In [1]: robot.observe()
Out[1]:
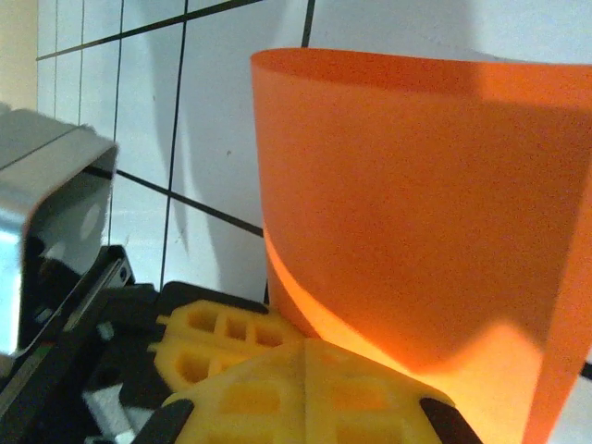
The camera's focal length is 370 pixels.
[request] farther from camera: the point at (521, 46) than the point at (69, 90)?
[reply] no
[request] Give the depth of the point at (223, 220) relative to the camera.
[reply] 18.3 centimetres
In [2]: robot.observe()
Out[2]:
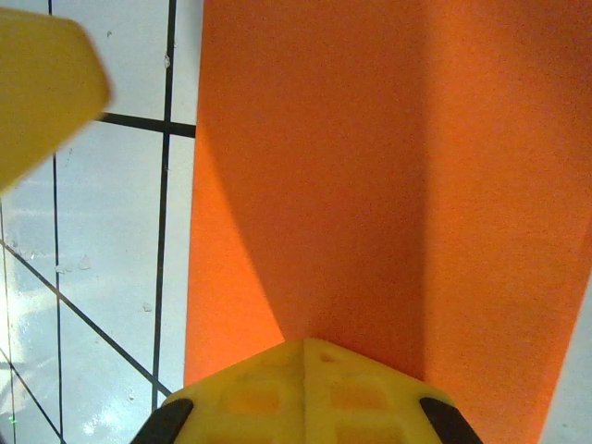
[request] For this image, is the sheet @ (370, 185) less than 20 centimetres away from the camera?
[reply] yes
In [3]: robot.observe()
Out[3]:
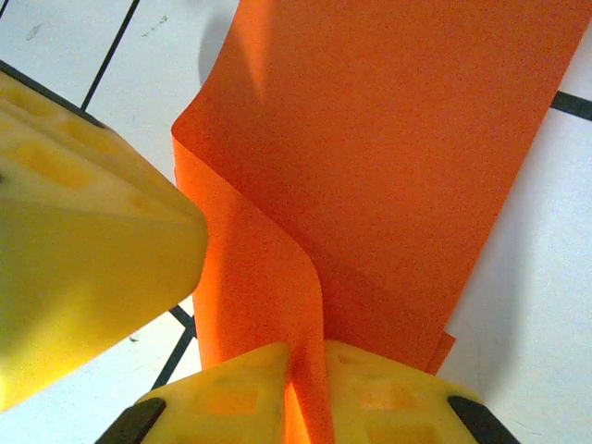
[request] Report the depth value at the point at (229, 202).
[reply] 11.0 centimetres
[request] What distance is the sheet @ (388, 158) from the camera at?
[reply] 9.3 centimetres
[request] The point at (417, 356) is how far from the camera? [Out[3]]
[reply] 8.4 centimetres
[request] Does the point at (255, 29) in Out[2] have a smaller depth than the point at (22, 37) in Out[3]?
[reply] yes
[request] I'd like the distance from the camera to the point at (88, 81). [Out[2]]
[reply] 6.8 centimetres
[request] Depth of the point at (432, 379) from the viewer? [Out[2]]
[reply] 7.5 centimetres
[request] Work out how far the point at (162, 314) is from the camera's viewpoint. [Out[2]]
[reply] 13.8 centimetres
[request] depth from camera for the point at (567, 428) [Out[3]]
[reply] 7.2 centimetres
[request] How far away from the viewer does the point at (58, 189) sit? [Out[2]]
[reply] 18.7 centimetres
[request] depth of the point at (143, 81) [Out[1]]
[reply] 24.5 centimetres
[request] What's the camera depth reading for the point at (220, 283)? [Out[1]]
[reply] 18.7 centimetres
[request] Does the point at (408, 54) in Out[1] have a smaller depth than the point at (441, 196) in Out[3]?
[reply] no
